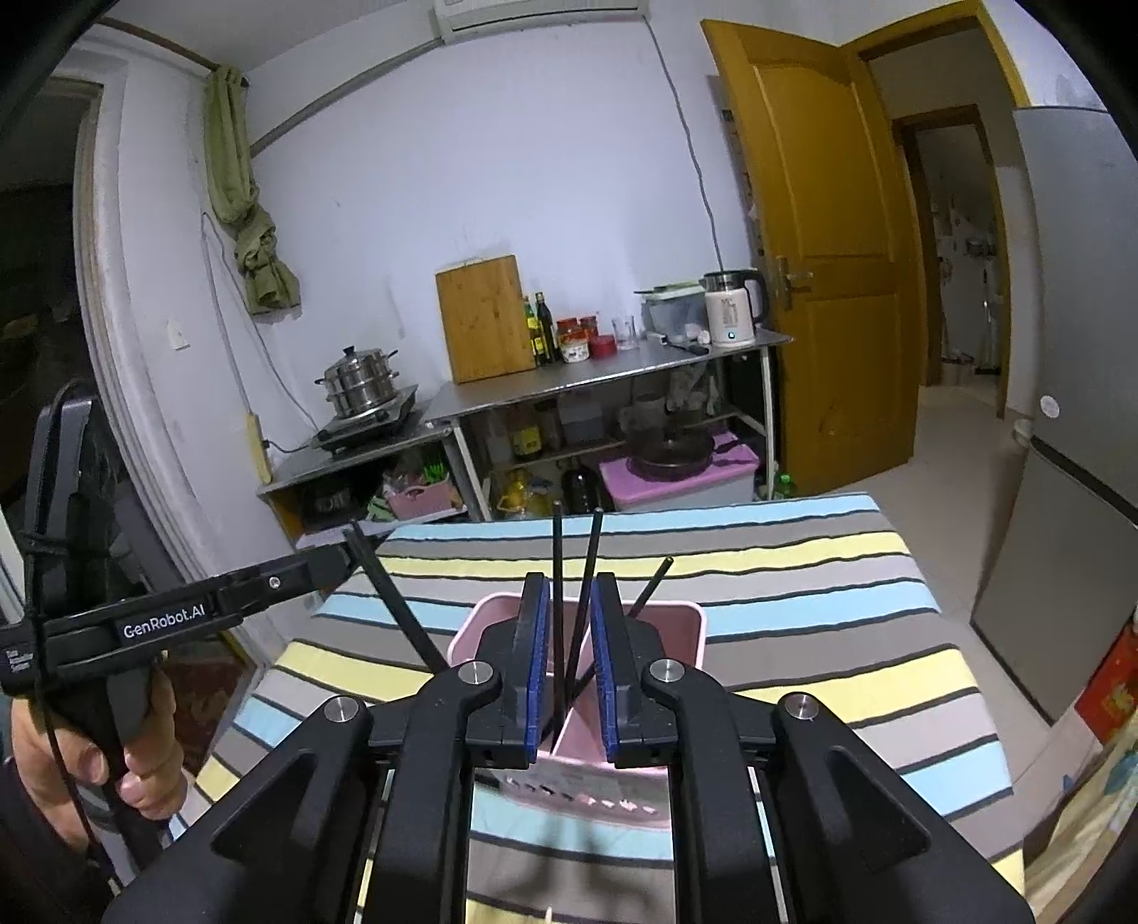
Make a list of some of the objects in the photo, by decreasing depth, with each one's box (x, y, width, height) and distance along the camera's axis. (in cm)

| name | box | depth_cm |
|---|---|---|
| clear plastic container | [557, 390, 48, 56] | 161.9 |
| wooden cutting board | [436, 255, 99, 128] | 152.9 |
| black frying pan | [628, 430, 116, 51] | 143.7 |
| clear plastic container | [642, 284, 66, 56] | 141.7 |
| purple storage box | [600, 432, 159, 80] | 139.9 |
| pink plastic basket | [386, 477, 70, 43] | 132.2 |
| stainless steel pot | [316, 346, 83, 73] | 129.0 |
| white electric kettle | [702, 269, 67, 78] | 119.7 |
| wooden door | [703, 21, 217, 472] | 107.2 |
| pink plastic basket | [447, 593, 259, 234] | 20.5 |

